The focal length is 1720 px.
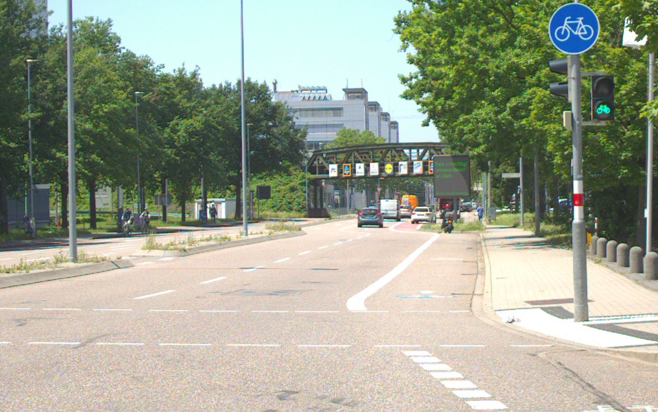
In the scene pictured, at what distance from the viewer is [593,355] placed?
16468mm

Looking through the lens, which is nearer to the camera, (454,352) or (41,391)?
(41,391)

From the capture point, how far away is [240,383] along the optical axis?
556 inches

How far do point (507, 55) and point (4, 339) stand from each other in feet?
114

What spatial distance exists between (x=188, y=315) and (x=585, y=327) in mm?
5409

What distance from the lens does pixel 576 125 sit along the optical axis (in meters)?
45.2

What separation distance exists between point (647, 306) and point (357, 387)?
32.4 feet

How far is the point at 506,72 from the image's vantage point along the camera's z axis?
57143 millimetres

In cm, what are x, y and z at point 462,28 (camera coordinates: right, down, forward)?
(423, -558, 5464)

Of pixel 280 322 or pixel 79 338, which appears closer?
pixel 79 338

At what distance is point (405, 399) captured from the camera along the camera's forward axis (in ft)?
42.7

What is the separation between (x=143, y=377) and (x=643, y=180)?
30673mm

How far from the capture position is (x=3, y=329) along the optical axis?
19.8 metres

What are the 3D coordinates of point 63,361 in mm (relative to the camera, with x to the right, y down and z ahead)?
(-2436, 1419, 15819)

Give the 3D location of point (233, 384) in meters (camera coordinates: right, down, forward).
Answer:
(-0.77, 1.43, 13.99)

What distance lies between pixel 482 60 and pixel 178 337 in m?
34.1

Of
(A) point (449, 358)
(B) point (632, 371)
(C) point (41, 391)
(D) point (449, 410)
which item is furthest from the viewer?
(A) point (449, 358)

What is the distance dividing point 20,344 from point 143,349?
143 cm

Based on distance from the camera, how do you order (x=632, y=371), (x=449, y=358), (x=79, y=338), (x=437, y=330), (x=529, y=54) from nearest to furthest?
(x=632, y=371), (x=449, y=358), (x=79, y=338), (x=437, y=330), (x=529, y=54)

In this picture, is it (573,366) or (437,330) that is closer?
(573,366)

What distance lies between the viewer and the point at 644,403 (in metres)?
12.7

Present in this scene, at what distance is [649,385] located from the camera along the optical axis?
14.0 meters

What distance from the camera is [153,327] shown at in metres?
20.4
